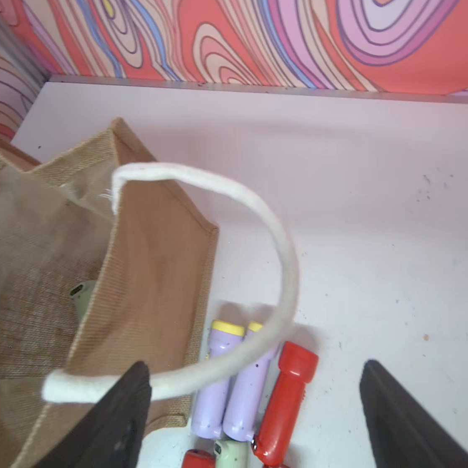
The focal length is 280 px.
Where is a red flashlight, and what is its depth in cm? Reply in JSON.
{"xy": [297, 360], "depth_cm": 34.0}
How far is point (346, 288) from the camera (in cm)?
40.3
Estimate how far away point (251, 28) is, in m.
0.50
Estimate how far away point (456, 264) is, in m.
0.40
